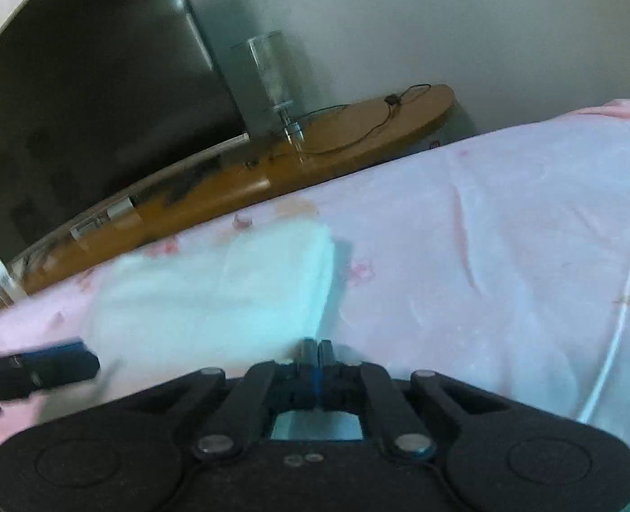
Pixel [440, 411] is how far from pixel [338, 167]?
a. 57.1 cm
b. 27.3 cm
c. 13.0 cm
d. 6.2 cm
a

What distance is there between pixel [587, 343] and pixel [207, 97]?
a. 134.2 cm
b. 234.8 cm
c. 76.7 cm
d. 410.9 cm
c

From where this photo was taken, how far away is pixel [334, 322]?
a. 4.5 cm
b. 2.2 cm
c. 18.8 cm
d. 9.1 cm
c

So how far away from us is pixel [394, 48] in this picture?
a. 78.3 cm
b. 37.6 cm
a

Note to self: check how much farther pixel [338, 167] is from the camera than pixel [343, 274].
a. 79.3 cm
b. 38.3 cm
b

